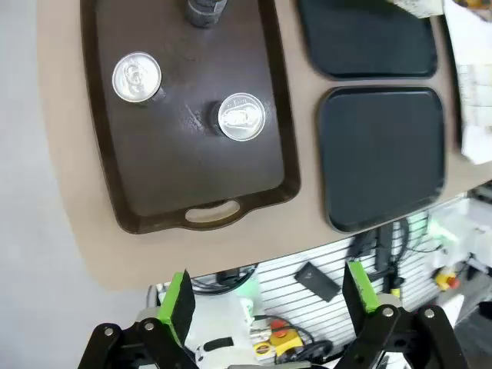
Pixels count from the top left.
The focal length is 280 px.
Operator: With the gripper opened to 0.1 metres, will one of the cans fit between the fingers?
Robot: Yes
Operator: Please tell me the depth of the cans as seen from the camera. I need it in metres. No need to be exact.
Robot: Roughly 0.29 metres from the viewpoint.
